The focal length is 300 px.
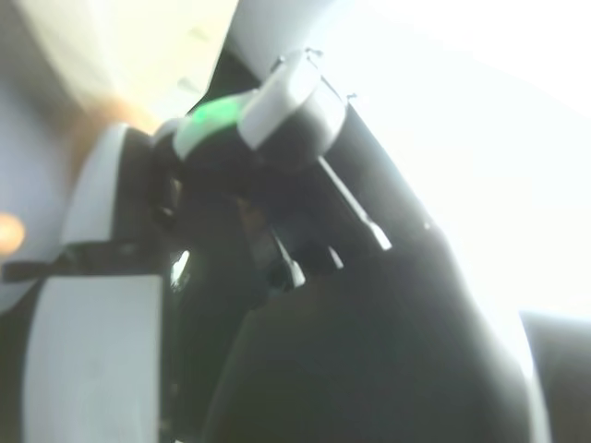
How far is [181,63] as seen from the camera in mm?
283

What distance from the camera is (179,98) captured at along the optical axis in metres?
0.379
